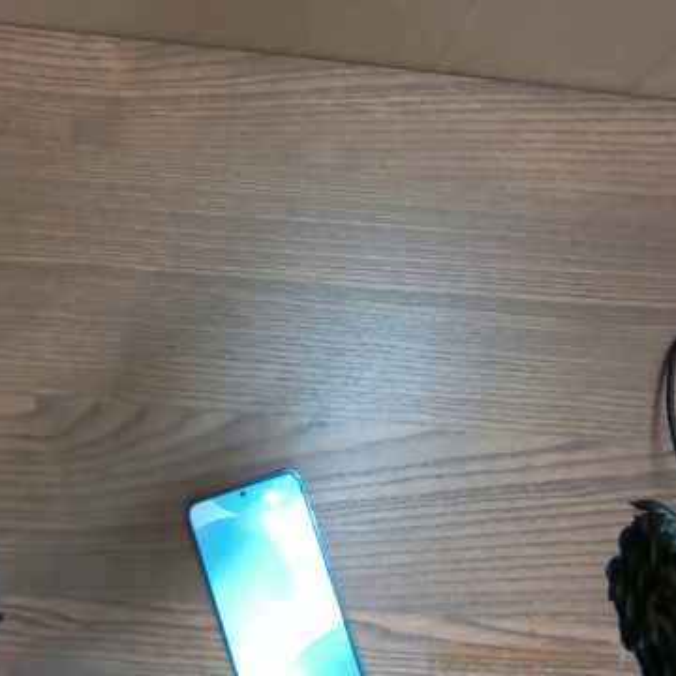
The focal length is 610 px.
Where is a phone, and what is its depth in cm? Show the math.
Location: (254, 526)
Edges: (215, 605), (330, 569)
Apparent size = sqrt((330 - 215)^2 + (605 - 569)^2) = 121 px
True size ≈ 7.5 cm
Distance from the camera = focal length * true size / apparent size = 610 * 7.5 / 121 = 37.8 cm
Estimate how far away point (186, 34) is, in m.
0.42
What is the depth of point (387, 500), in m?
0.40
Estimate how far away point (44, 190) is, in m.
0.41
